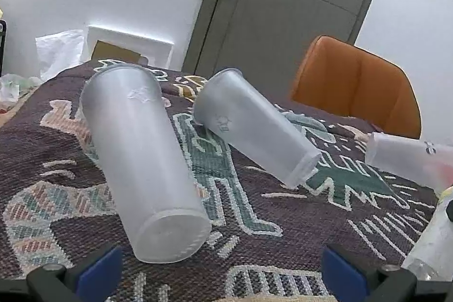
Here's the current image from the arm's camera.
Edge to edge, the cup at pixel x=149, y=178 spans 6.1cm.
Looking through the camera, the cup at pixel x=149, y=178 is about 24.0cm away.
